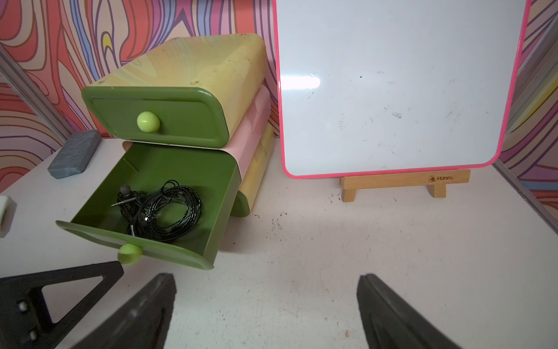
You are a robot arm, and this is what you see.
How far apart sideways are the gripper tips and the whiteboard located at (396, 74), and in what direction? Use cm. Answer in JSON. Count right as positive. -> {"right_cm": 19.1}
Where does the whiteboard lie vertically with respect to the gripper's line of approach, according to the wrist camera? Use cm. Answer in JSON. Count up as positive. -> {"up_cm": 8.2}
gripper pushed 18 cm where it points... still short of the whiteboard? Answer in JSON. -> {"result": true}
